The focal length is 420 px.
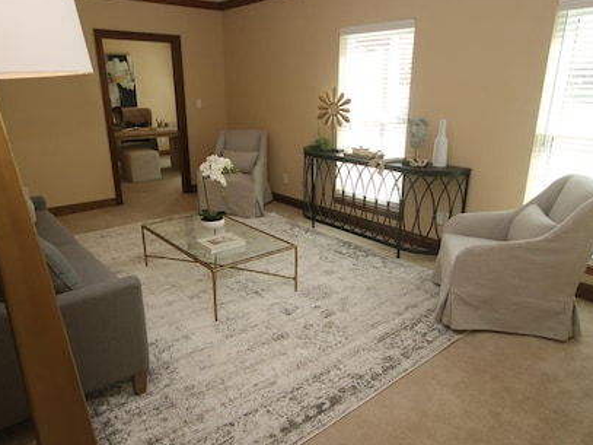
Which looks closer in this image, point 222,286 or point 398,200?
point 222,286

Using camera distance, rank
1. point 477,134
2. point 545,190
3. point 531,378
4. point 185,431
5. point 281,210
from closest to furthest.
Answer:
point 185,431 < point 531,378 < point 545,190 < point 477,134 < point 281,210

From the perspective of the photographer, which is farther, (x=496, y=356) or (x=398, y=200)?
(x=398, y=200)

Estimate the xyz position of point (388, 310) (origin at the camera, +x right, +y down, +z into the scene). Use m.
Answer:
(0.61, 0.58, 2.80)

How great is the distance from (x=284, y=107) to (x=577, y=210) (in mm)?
3507

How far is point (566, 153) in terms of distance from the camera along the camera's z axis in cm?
292

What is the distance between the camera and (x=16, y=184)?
4.05 feet

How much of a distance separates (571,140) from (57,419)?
10.8 ft

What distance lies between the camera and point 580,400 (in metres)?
2.02

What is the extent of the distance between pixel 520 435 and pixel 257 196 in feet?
11.3

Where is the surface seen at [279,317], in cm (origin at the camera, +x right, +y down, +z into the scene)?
(-11, 60, 269)

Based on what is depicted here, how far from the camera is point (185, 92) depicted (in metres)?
5.56

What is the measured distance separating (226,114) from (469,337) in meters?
4.67

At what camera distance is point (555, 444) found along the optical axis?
1.78m

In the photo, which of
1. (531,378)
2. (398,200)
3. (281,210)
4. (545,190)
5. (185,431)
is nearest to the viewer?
(185,431)

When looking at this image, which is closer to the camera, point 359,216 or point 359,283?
point 359,283

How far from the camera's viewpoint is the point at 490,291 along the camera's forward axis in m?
2.47

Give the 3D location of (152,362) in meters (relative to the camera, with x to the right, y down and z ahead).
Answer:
(-0.78, 0.75, 2.27)

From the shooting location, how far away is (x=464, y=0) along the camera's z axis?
322cm

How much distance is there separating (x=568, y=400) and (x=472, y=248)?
86cm

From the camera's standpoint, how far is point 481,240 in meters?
2.86

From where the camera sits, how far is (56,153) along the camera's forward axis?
4.68 metres

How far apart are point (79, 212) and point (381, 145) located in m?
3.53
